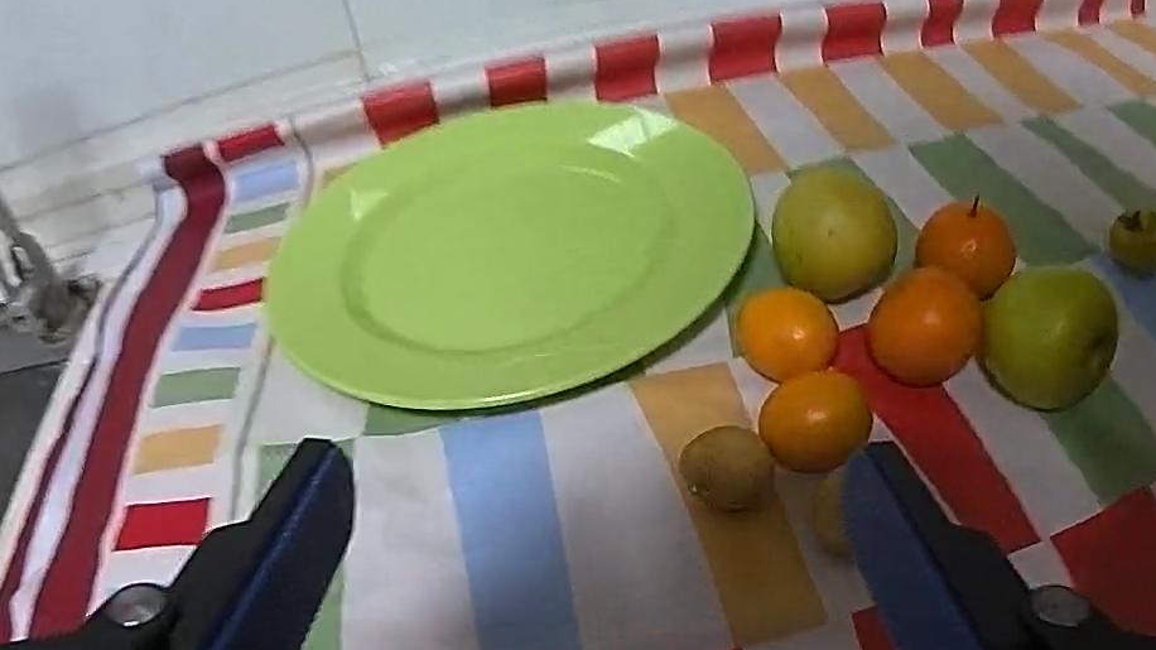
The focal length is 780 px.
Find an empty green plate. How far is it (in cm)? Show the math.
Location: (510, 246)
Endpoints: (268, 326), (750, 186)
Apparent size = √((750 − 268)² + (326 − 186)²) = 502 px
Physical size ≈ 21.7 cm
Depth = focal length × physical size / apparent size = 780 × 21.7 / 502 = 33.7 cm
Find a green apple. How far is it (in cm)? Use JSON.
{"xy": [1049, 337], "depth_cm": 21.4}
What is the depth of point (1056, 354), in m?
0.213
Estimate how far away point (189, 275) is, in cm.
38.0
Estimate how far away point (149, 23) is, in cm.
39.8
